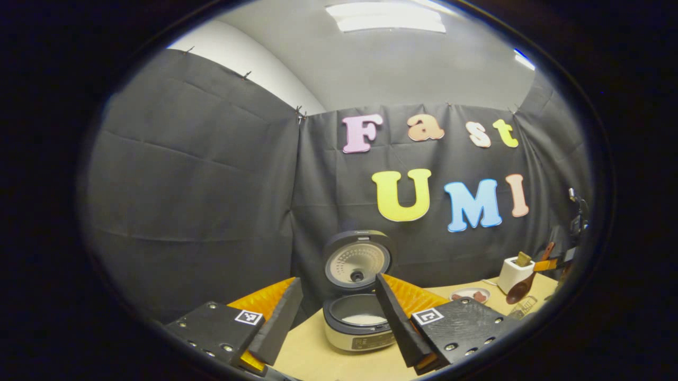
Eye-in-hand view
which one closer to camera, the point at (x=315, y=146) or the point at (x=392, y=148)?
a) the point at (x=315, y=146) b) the point at (x=392, y=148)
b
Compare the depth of the point at (x=284, y=167) and the point at (x=297, y=66). Which is farther?
a) the point at (x=284, y=167) b) the point at (x=297, y=66)
b
What's the distance to the point at (x=348, y=154) from the camera position?
a) 3747 millimetres b) 622 millimetres c) 2059 millimetres d) 1131 millimetres
d
Quick sanity check: the point at (x=390, y=219) more than 1700 millimetres out from the camera?
a) No b) Yes
a
camera to the point at (x=312, y=174) distance pls
a) 1163 millimetres b) 590 millimetres c) 152 millimetres d) 300 millimetres
a
